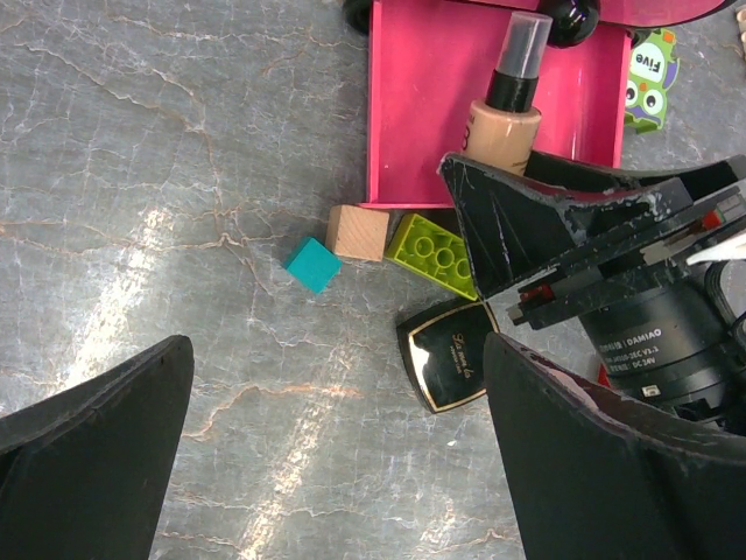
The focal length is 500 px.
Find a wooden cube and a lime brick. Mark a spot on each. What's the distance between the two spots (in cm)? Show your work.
Wooden cube: at (358, 231), depth ≈ 29.8 cm
Lime brick: at (435, 251), depth ≈ 32.1 cm
Difference across the image ≈ 5.1 cm
Depth difference = 32.1 − 29.8 = 2.3 cm
Total distance = √(difference across the image² + depth difference²) = √(5.1² + 2.3²) = 5.6 cm
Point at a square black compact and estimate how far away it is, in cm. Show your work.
Position in the image: (449, 362)
Edges: (433, 306), (472, 399)
Size in pixels = √((472 − 433)² + (399 − 306)²) = 101 px
Real size ≈ 6.9 cm
Depth = focal length × real size / size in pixels = 500 × 6.9 / 101 = 34.2 cm
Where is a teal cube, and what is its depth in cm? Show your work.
Position in the image: (312, 265)
Edges: (294, 249), (332, 278)
Size in pixels = √((332 − 294)² + (278 − 249)²) = 48 px
Real size ≈ 2.8 cm
Depth = focal length × real size / size in pixels = 500 × 2.8 / 48 = 29.2 cm
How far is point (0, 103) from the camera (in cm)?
27.1
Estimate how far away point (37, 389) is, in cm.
28.8
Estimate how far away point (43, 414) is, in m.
0.087
